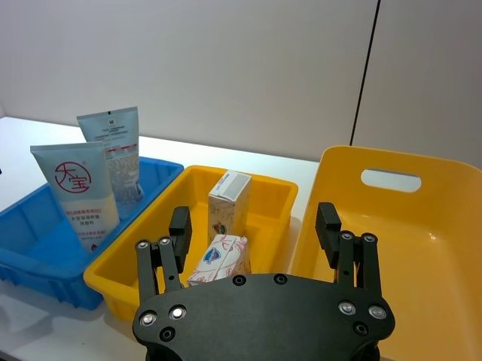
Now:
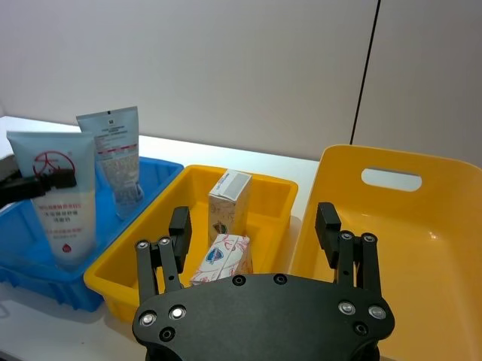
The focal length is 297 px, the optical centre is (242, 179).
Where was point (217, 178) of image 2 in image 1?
[217, 179]
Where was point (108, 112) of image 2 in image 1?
[109, 112]
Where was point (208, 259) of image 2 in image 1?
[206, 259]
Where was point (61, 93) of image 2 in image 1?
[62, 93]
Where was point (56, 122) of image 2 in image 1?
[57, 122]
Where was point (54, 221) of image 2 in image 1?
moved
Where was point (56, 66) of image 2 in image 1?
[57, 66]
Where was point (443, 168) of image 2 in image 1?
[442, 169]
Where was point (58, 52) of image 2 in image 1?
[59, 52]
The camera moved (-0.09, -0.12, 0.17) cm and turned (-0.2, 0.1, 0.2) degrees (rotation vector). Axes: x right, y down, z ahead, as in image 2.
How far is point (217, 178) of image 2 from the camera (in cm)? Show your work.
Same point in image 1: (217, 179)
Lens distortion: small
Corrected for the turn = (217, 179) rotated by (0.2, -0.1, -0.2) degrees = (216, 178)
Parallax in x = 216 - 217 = -1 px, too small to triangulate
Estimated depth ≈ 45.6 cm
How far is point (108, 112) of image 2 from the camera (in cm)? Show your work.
Same point in image 1: (109, 112)
Lens distortion: small
Corrected for the turn = (109, 112) rotated by (0.2, -0.1, -0.2) degrees = (108, 111)
Parallax in y = 111 - 112 = -1 px, too small to triangulate
Estimated depth ≈ 35.9 cm
